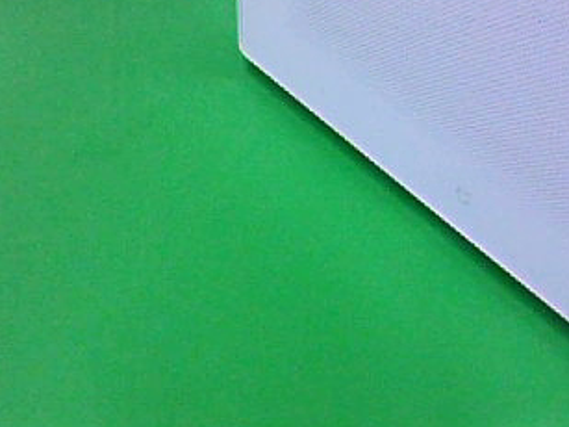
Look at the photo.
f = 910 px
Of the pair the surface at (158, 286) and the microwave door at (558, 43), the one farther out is the surface at (158, 286).
